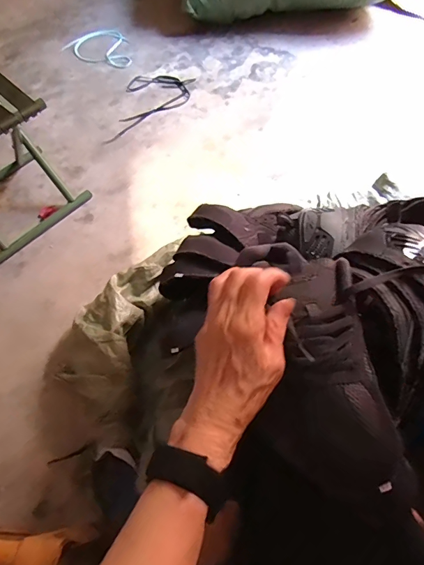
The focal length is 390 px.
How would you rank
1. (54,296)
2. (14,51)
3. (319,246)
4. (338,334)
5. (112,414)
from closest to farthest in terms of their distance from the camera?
(338,334) < (319,246) < (112,414) < (54,296) < (14,51)

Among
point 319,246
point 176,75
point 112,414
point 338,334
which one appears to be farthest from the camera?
point 176,75

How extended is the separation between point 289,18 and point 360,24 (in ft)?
0.832

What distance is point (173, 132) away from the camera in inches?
45.17

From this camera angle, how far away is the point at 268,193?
103.0 centimetres

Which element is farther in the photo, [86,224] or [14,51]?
[14,51]

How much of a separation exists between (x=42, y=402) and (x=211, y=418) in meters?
0.653

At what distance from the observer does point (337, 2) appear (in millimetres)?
1300

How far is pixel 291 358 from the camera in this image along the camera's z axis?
13.13 inches

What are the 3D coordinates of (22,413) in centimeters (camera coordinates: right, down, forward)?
(-39.2, 27.1, 80.9)

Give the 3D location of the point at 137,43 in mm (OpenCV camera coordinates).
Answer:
(-261, -840, 1373)

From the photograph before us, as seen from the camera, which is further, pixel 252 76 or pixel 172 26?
pixel 172 26

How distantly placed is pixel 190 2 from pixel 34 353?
3.991 feet

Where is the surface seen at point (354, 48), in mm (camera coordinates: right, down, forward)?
(495, -813, 1357)

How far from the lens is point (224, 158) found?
3.564ft

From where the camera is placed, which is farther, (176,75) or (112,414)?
(176,75)

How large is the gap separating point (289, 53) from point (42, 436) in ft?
4.331

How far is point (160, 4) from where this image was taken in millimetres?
1523

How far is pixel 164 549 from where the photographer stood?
23.1cm

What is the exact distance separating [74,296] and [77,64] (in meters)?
0.905

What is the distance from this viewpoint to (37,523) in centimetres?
69.3

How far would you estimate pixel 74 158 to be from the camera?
1142 millimetres

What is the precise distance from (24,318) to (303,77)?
1.057 metres
